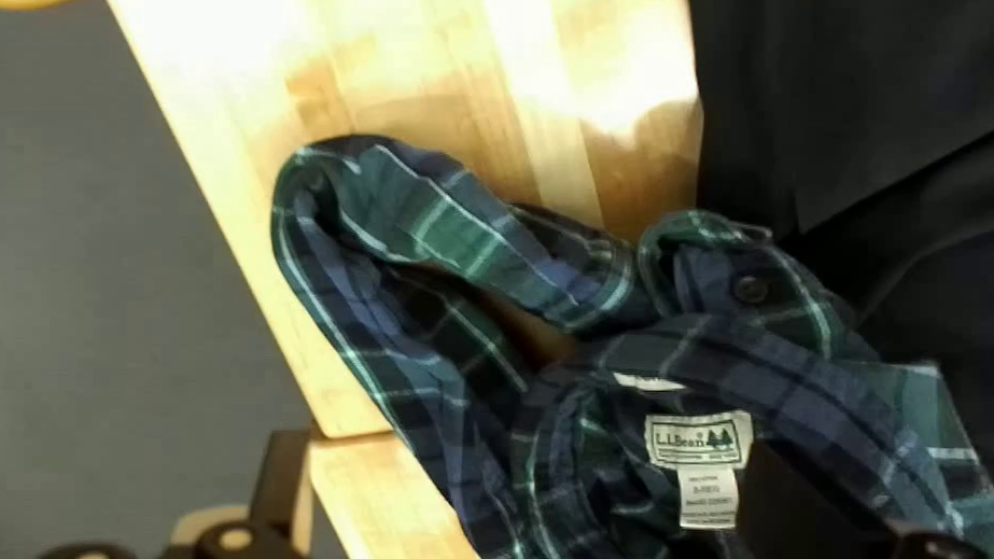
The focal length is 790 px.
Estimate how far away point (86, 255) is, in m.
1.802
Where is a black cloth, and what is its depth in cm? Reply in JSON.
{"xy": [890, 96], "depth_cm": 27.9}
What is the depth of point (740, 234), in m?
0.301
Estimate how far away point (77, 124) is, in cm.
161.5
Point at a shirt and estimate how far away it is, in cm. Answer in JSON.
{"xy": [709, 325], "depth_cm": 29.1}
